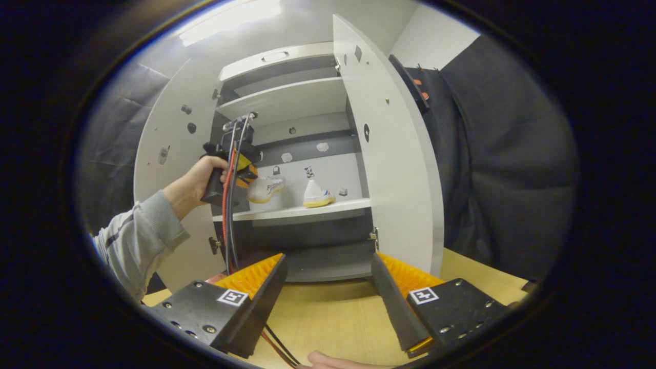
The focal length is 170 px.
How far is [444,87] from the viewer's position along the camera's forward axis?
0.736 metres

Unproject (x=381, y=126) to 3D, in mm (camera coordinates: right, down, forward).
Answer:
(77, -104, 219)

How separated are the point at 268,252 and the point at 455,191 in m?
1.067

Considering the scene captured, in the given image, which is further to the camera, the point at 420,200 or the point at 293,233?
the point at 293,233

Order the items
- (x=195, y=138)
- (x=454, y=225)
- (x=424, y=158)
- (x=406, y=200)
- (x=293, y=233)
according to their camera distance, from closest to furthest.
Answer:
(x=424, y=158)
(x=406, y=200)
(x=195, y=138)
(x=293, y=233)
(x=454, y=225)

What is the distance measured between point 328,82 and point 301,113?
23.2 centimetres

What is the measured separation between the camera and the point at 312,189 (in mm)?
413

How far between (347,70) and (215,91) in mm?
495

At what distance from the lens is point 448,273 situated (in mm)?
369

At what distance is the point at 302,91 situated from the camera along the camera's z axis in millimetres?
487

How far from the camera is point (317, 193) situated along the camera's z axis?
411 millimetres

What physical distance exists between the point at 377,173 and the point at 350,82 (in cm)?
26.9

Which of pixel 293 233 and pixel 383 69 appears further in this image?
pixel 293 233

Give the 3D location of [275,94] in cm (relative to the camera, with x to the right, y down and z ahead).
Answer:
(-18.8, -38.0, 47.0)

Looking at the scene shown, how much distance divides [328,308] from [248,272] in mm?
384

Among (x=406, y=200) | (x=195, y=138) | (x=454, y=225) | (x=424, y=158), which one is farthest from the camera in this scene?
(x=454, y=225)

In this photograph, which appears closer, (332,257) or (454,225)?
(332,257)

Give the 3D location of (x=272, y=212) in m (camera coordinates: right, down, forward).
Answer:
(-0.144, 0.071, 0.395)

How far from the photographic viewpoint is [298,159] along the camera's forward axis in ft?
2.226

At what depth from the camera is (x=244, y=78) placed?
1.534 feet

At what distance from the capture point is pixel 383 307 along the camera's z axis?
11.66 inches

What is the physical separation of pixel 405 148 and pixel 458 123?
3.441ft

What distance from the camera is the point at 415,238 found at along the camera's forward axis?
15.8cm
